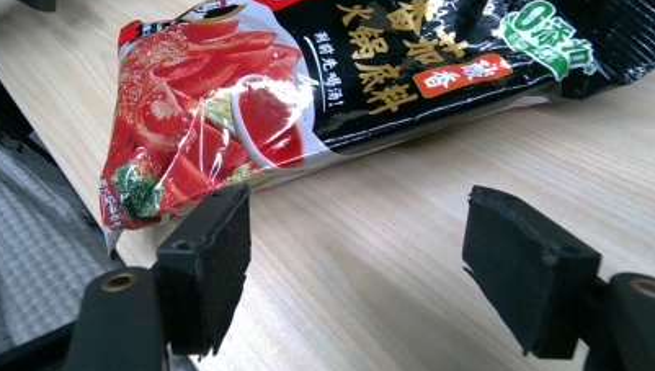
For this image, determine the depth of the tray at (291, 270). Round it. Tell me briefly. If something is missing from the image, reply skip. skip
depth from camera for the packet at (320, 84)
No need to be exact. Use a full sentence. If something is missing from the image, reply skip. Along the camera's viewing axis, the packet at (320, 84) is 144 mm out.
How far into the scene is point (368, 210), counting from the camera? No need to be exact. Use a full sentence. In this image, the depth of point (368, 210) is roughly 146 mm.
